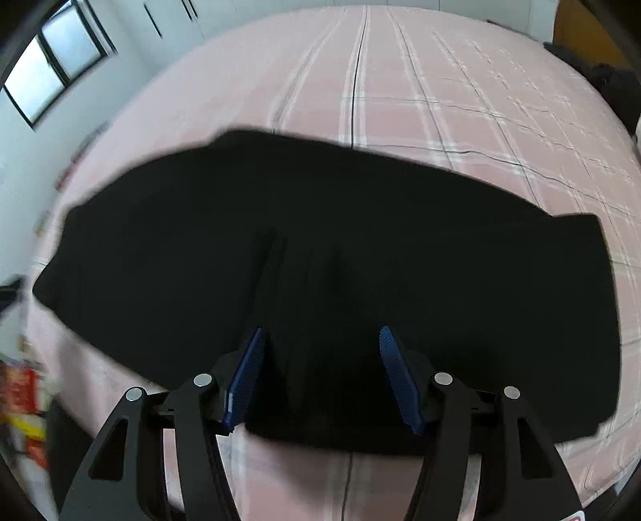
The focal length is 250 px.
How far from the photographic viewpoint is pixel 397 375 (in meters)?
0.087

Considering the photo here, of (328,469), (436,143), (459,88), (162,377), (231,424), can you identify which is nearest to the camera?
(231,424)

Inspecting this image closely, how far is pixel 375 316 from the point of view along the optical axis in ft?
0.407

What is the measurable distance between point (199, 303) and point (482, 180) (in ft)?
0.721

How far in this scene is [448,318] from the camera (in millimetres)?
116

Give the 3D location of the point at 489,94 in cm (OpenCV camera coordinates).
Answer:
(21.3, -21.9, 20.1)

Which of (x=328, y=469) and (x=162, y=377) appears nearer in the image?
(x=328, y=469)

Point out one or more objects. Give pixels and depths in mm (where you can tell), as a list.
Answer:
- window (48, 72)
- pants (321, 249): 145 mm

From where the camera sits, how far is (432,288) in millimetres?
125

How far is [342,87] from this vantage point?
233 mm

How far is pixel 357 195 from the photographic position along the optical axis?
159 millimetres

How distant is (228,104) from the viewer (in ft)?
0.867

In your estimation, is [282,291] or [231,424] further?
[282,291]

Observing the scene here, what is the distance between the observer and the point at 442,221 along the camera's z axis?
5.56 inches

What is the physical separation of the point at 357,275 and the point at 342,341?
1.46 inches

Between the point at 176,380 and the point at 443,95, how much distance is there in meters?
0.357

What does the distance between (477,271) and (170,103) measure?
551mm

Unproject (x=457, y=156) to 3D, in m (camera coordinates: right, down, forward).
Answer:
(0.109, -0.088, 0.163)
